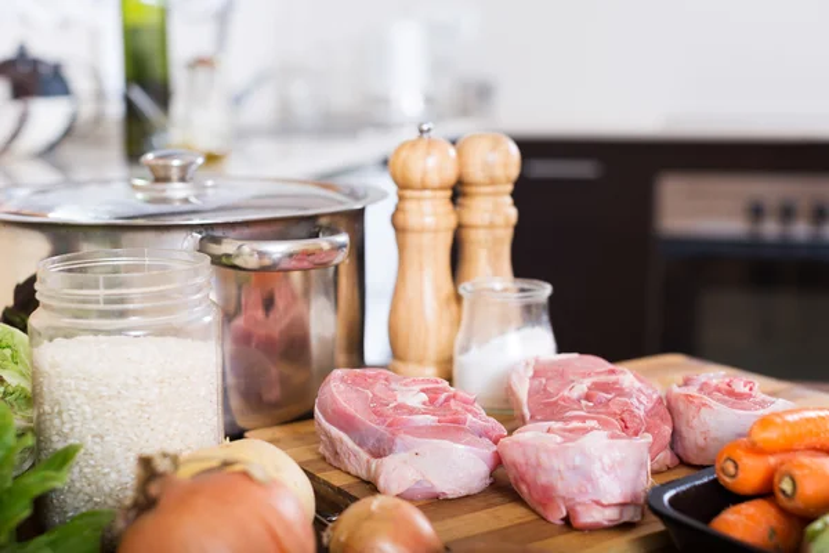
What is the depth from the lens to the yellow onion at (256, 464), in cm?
68.7
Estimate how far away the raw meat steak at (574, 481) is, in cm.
77.1
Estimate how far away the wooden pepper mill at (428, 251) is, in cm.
114.7
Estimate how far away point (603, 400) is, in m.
0.94
